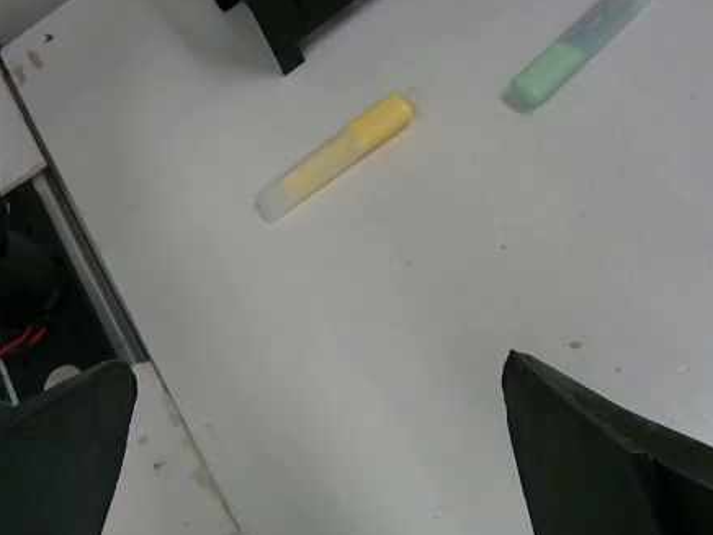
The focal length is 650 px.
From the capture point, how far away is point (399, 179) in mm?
419

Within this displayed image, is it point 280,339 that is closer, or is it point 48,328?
point 280,339

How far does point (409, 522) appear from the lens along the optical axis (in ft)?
1.08

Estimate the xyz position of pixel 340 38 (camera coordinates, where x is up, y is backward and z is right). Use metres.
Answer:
(0.170, -0.486, -0.012)

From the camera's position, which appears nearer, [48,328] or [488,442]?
[488,442]

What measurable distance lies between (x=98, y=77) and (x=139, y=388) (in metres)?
0.28

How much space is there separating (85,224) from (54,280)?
54 mm

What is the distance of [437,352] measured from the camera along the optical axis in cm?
36.3

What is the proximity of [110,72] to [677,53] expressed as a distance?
1.403 ft

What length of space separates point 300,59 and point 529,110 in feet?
0.57

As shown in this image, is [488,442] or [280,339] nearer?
[488,442]

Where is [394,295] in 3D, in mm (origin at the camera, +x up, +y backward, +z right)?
(-17, -385, 23)

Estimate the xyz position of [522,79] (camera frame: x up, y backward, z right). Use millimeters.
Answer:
(117, -409, 103)

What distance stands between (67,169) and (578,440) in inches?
19.27

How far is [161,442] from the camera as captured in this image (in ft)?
1.25

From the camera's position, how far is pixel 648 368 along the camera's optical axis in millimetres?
331

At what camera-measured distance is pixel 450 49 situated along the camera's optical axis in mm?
454

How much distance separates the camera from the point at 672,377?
12.85 inches

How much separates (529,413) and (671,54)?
358 millimetres

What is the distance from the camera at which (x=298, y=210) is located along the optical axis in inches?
16.90

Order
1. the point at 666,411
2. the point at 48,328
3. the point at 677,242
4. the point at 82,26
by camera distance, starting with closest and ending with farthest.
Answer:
the point at 666,411 < the point at 677,242 < the point at 48,328 < the point at 82,26

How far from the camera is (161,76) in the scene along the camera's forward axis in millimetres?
520

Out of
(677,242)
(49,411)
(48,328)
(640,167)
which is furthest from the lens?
(48,328)
